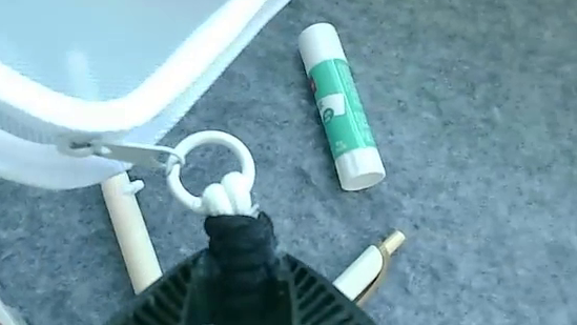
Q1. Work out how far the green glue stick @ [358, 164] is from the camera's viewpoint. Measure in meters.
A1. 0.206 meters.

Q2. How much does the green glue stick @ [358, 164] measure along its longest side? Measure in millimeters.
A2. 85 millimeters.

